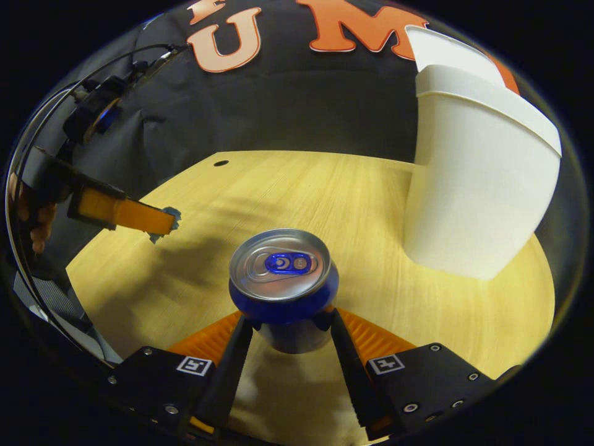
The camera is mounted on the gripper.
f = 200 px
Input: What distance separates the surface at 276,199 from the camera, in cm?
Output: The depth is 38.8 cm.
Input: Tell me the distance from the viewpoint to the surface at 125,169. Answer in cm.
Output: That's 46.8 cm.
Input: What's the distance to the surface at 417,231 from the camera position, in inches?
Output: Roughly 8.6 in from the viewpoint.
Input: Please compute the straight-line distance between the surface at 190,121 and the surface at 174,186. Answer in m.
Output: Approximately 0.307 m.
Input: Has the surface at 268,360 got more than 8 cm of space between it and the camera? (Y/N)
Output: Y
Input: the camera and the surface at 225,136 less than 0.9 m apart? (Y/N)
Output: Y
